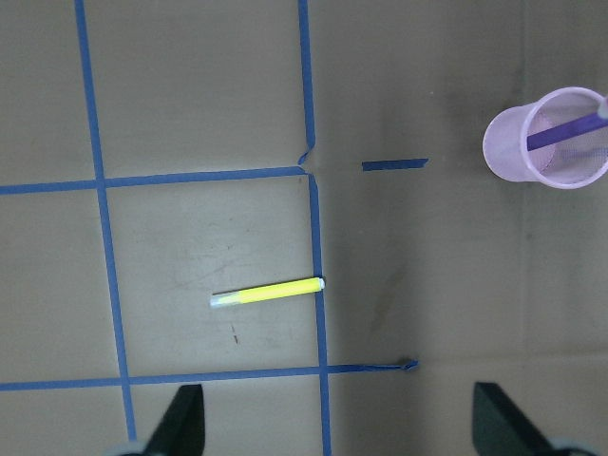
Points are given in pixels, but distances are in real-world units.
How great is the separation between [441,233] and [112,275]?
384 mm

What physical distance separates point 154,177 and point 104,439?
33.1 centimetres

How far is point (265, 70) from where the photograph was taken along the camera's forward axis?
0.479 m

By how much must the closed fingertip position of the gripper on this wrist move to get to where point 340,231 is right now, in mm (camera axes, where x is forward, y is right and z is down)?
(344, 26, -54)

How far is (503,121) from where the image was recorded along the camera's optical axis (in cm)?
45.0

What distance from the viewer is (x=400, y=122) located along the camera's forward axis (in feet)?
1.597

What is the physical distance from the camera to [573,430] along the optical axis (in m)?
0.539

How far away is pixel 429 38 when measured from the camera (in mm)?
474

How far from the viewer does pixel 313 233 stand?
1.655 ft

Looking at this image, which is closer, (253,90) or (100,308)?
(253,90)

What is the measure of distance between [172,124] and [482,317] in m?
0.420

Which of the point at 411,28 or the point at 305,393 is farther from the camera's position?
the point at 305,393

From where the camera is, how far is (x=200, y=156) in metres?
0.492

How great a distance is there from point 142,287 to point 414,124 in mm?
362

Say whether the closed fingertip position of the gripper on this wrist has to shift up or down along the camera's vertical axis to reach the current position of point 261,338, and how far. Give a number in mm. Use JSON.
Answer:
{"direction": "down", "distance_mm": 74}

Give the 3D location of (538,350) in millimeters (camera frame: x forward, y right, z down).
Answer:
(524, 275, 147)

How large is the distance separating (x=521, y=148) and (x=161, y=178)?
0.371 meters

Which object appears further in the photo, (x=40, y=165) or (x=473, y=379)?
(x=473, y=379)

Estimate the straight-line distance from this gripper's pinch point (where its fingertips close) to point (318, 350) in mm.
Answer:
374

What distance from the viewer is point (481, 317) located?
51.9 centimetres

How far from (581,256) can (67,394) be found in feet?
2.078

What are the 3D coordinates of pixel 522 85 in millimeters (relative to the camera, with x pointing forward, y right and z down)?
(481, 235, -155)

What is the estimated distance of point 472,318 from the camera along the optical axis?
1.702ft

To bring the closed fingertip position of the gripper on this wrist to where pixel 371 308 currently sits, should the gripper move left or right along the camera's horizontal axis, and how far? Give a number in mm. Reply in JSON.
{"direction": "right", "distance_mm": 63}

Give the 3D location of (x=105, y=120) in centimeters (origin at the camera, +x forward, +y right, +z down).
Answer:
(48.6, -22.4, -11.9)
